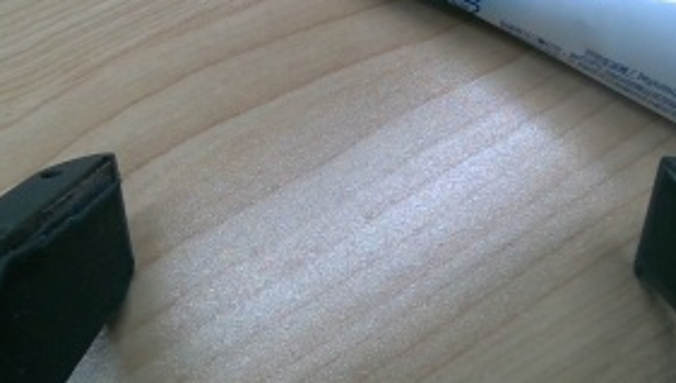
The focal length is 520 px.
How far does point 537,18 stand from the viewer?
0.102 metres

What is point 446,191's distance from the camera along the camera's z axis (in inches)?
4.06

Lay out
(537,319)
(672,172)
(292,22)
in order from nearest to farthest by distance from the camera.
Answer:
1. (672,172)
2. (537,319)
3. (292,22)

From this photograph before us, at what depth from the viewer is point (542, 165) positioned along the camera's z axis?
0.105m

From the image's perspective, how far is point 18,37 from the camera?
4.60 inches

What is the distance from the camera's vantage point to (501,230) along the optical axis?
100mm

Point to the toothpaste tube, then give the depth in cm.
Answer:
[657,13], 9.2 cm

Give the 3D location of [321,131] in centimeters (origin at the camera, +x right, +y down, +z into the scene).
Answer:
(-0.3, -1.2, 10.8)

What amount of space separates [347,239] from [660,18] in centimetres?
7.0

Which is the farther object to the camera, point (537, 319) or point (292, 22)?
point (292, 22)

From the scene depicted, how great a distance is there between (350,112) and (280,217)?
2.7 centimetres

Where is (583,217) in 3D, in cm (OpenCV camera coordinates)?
(4.8, 0.5, 10.1)

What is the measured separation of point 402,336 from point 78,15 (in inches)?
3.93

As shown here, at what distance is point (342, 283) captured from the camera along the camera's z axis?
97 millimetres

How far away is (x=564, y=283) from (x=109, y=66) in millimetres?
103

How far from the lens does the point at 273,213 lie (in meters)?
0.102

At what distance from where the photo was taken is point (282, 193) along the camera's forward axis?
0.338 feet

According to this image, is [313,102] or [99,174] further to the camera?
[313,102]
